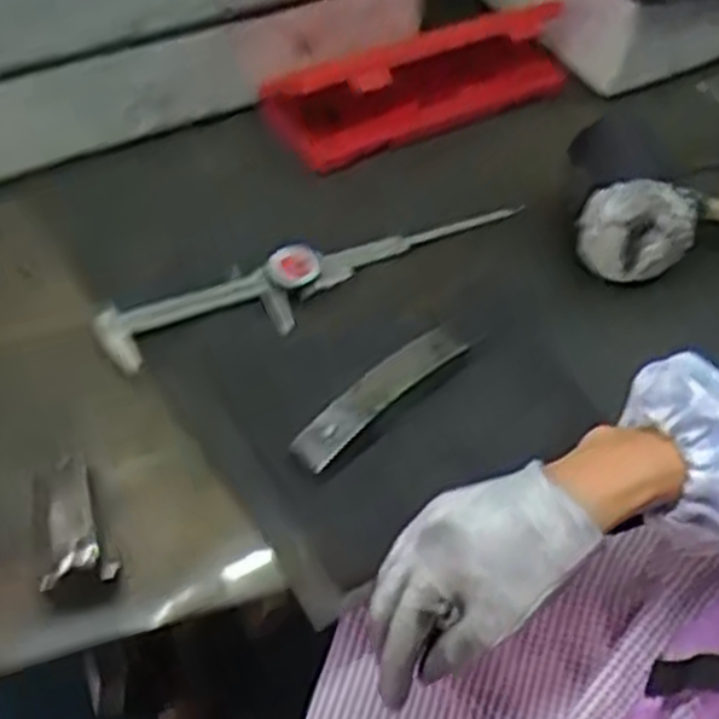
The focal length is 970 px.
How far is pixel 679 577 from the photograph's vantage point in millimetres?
587

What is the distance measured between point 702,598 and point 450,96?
47.7 cm

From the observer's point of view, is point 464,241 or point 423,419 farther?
point 464,241

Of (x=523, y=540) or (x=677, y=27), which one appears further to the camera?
(x=677, y=27)

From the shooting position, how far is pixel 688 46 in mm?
928

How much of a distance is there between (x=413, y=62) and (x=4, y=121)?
33.6 cm

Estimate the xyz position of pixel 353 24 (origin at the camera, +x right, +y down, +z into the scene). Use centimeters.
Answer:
(-0.6, -29.1, 85.9)

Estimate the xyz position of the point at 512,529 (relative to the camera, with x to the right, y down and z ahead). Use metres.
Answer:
(0.071, 0.079, 0.448)

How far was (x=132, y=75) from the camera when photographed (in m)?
0.795

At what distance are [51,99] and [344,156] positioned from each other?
0.240m

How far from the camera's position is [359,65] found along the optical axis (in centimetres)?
78.4

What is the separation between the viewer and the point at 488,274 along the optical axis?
0.702 m

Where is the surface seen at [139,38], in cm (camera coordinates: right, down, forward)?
(-16.9, -24.6, 74.8)

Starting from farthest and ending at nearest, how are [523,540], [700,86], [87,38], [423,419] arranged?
[700,86], [87,38], [423,419], [523,540]

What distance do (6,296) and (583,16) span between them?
0.557 metres

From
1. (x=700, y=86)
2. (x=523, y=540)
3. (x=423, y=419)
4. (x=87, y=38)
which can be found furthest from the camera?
(x=700, y=86)

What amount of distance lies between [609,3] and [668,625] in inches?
22.59

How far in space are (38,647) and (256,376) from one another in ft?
0.742

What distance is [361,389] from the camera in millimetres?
594

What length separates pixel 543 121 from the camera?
35.08 inches

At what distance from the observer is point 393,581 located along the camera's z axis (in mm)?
473

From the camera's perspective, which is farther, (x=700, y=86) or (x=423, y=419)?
(x=700, y=86)

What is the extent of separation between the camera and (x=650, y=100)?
0.890 m
